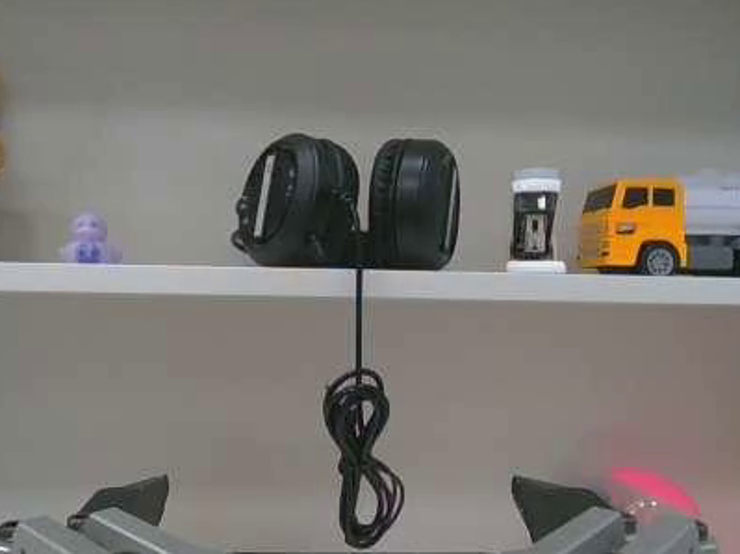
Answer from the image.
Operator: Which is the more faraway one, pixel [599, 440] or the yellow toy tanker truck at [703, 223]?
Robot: pixel [599, 440]
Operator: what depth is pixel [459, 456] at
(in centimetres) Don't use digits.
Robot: seventy-two centimetres
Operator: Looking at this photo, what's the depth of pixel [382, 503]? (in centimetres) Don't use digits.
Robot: forty-eight centimetres
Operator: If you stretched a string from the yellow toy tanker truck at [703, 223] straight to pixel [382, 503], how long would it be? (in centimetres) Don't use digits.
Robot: thirty-six centimetres
